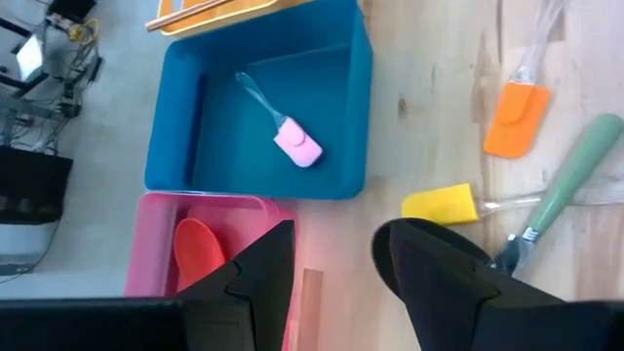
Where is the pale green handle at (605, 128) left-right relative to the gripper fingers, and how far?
19.4 centimetres right
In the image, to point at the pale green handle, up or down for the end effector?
up
